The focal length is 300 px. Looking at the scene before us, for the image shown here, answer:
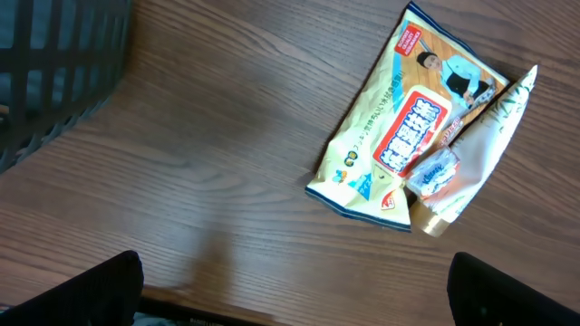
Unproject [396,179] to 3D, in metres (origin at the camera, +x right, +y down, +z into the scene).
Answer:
(0.126, 0.019, 0.354)

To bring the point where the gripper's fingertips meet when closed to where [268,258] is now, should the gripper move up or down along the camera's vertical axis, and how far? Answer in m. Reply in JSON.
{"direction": "down", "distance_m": 0.092}

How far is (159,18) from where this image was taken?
0.940 ft

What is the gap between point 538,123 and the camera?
0.369 meters

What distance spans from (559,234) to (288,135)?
0.435 m

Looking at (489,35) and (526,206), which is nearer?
(489,35)

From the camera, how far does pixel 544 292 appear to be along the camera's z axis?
469mm

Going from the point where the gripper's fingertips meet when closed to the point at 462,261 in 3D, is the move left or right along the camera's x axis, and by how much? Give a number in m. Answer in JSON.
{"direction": "right", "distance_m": 0.051}

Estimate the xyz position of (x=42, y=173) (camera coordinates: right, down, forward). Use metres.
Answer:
(-0.277, 0.011, 0.323)

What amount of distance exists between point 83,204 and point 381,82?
1.207ft

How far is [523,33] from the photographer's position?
1.081 feet

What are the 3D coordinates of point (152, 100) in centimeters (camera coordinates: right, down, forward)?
(-14.8, -6.7, 31.0)

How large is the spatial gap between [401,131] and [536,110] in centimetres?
18.5

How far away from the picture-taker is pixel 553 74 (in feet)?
1.147

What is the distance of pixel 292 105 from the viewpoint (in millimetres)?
328

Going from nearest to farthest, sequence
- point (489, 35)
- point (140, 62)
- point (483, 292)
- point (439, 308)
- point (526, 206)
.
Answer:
1. point (483, 292)
2. point (140, 62)
3. point (489, 35)
4. point (526, 206)
5. point (439, 308)

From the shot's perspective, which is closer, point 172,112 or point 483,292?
point 483,292

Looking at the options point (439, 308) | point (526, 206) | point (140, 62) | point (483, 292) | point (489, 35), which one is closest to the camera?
point (483, 292)

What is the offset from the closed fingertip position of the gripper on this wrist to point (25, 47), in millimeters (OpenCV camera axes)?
(-131, -91, 49)

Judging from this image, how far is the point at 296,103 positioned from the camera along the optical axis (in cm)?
32.8

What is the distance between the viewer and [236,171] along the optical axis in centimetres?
34.6

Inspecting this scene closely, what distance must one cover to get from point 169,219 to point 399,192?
11.06 inches

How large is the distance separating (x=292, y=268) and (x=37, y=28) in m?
0.353

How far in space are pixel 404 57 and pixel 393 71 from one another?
0.71 inches

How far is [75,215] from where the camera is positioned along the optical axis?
0.343 m

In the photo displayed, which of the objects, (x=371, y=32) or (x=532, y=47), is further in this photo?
(x=532, y=47)

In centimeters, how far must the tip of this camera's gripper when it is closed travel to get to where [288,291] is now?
34.9
